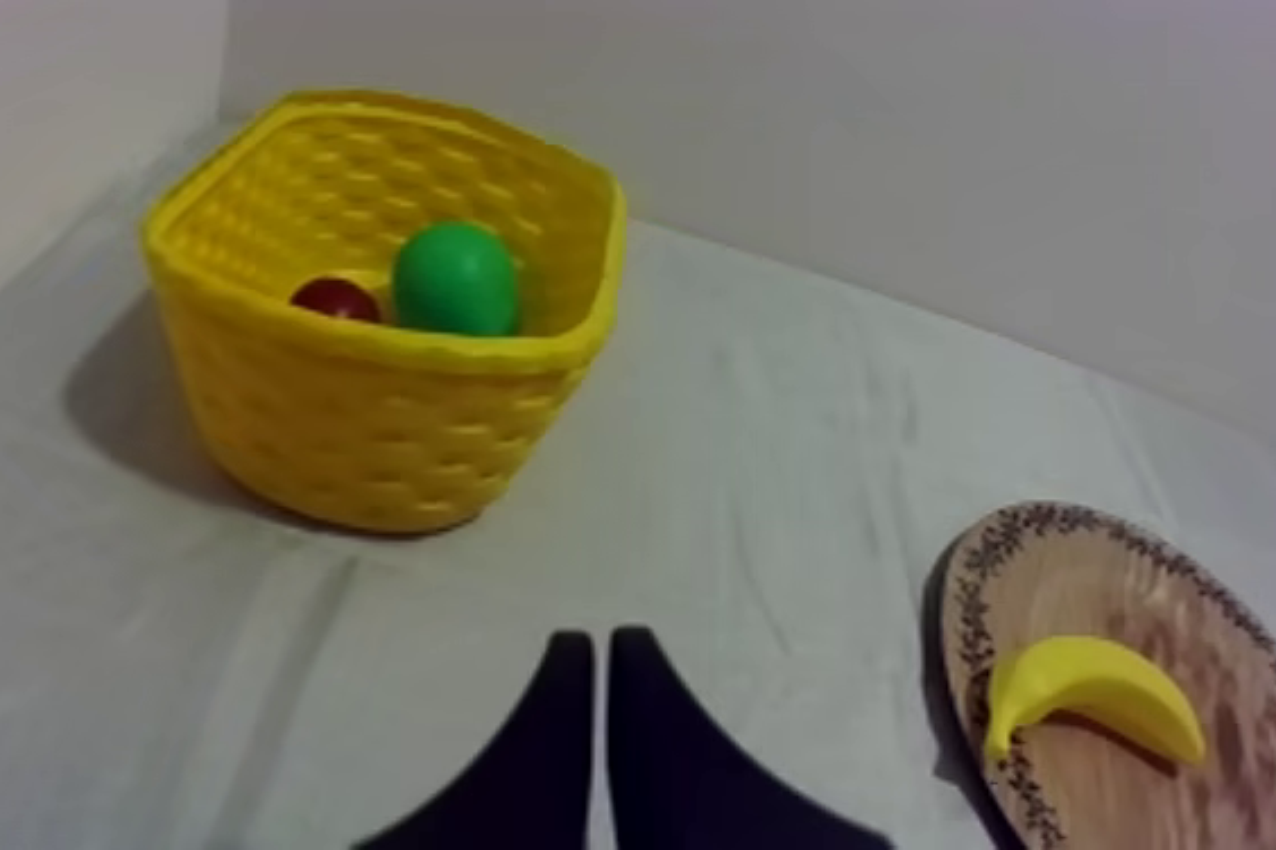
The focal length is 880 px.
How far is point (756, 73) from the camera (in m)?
0.58
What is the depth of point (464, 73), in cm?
61.0
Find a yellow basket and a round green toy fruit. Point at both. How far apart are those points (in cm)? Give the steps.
Yellow basket: pixel (372, 421), depth ≈ 28.6 cm
Round green toy fruit: pixel (451, 276), depth ≈ 39.9 cm
Gap in the image plane ≈ 6.9 cm
Depth gap = 39.9 − 28.6 = 11.3 cm
Total distance = √(gap in the image plane² + depth gap²) = √(6.9² + 11.3²) = 13.2 cm
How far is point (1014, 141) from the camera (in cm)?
58.3
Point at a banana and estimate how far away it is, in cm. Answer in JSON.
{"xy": [1080, 674], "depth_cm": 33.0}
